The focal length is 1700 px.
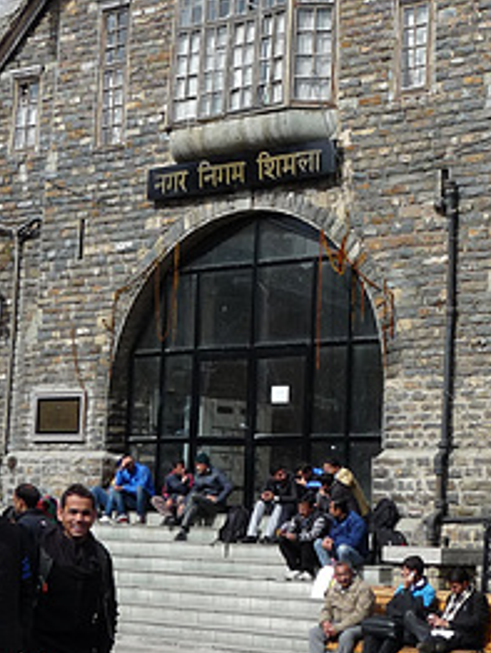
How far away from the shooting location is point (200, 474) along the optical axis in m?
23.7

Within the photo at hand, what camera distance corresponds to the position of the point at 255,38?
23.6 meters

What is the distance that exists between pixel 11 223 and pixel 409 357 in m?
8.84

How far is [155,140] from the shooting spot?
25.0 metres

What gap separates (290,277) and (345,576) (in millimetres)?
8378

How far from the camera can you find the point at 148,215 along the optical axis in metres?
25.1

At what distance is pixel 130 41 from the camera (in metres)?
25.7

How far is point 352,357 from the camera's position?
2284 centimetres

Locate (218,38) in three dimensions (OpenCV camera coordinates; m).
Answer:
(-0.40, -4.10, 24.09)

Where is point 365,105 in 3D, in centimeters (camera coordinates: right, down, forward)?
(159, -294, 2252)

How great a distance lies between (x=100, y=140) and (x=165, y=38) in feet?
6.38

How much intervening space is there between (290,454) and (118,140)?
5.59m

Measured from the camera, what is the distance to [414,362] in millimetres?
21514

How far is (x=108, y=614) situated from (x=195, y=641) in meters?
11.8

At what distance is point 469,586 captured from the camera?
15.4 m

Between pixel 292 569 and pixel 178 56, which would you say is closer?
pixel 292 569

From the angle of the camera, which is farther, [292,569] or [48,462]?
[48,462]

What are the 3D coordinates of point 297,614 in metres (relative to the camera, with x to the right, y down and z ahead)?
(0.59, 3.19, 19.20)

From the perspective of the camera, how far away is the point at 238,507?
2237 cm

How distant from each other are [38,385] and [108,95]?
456 cm
